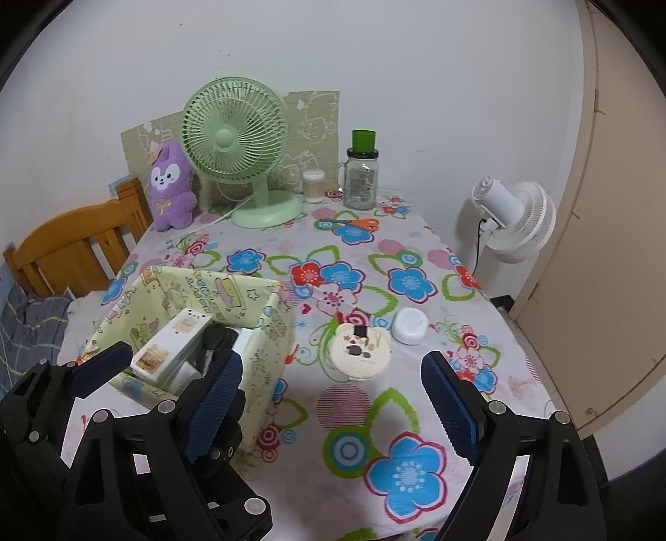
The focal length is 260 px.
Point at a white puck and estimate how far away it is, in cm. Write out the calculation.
Position in the image: (410, 326)
Edges: (393, 318), (425, 334)
Size in the image = √((425 − 393)² + (334 − 318)²) = 36 px
Physical size ≈ 4.5 cm
Distance from the camera = focal length × physical size / size in the image = 260 × 4.5 / 36 = 32.5 cm
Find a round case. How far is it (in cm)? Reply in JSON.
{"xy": [362, 352], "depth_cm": 29.1}
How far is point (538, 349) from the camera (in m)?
1.02
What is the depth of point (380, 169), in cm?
66.2
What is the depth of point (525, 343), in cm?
108.7
